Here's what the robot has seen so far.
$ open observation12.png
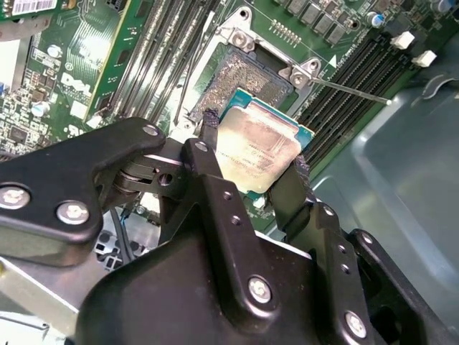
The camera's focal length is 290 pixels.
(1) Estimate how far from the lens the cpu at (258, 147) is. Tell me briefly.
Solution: Around 5.6 inches.
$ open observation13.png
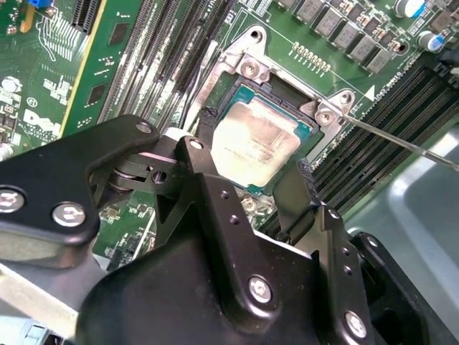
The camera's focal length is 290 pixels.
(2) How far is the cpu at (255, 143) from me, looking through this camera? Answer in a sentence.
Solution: The camera is 6.0 inches from the cpu at (255, 143).
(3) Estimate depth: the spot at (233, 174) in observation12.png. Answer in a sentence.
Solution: It's 5.9 inches away.
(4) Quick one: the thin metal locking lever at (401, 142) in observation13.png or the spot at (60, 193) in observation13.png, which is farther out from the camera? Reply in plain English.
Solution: The thin metal locking lever at (401, 142) in observation13.png, by depth.
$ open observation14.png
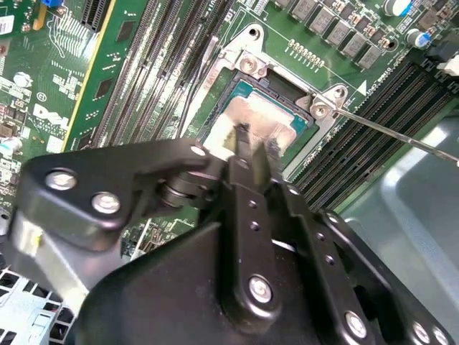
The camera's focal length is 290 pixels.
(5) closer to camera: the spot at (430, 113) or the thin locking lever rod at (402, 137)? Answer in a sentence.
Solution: It's the thin locking lever rod at (402, 137).
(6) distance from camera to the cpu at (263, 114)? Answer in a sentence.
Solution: The cpu at (263, 114) sits about 6.0 inches away.
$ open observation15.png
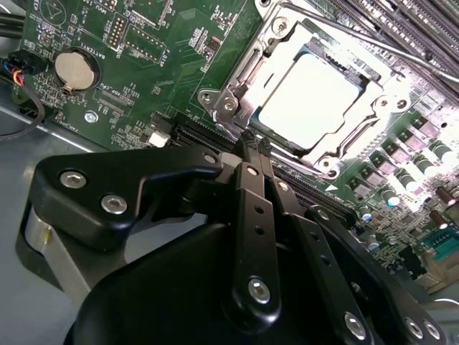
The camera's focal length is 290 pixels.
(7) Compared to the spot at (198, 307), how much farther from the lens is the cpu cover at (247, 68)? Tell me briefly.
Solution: by 3.3 inches
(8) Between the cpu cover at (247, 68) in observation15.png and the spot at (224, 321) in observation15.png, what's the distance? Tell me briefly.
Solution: Roughly 4.7 inches in a straight line.
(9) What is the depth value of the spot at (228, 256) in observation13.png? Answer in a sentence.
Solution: The spot at (228, 256) in observation13.png sits about 2.6 inches away.
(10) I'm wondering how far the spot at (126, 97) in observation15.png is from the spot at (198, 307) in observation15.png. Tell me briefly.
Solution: Around 5.2 inches, point to point.
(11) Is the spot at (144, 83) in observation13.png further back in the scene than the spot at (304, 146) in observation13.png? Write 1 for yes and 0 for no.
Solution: 0
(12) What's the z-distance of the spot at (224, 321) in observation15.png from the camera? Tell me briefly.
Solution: Approximately 2.4 inches.
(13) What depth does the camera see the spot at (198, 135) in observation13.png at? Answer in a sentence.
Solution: The depth is 4.9 inches.
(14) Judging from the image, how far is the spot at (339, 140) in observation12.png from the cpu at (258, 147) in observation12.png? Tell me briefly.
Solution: Around 4.0 inches.
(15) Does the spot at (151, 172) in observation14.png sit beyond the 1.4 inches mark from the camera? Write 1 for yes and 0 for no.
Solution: 1
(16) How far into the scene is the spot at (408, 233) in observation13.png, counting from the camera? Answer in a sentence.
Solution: The depth is 6.1 inches.
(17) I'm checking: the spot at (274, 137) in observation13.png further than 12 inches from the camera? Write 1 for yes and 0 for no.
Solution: 0
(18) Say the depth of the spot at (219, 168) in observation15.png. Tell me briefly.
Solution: 4.4 inches or so.
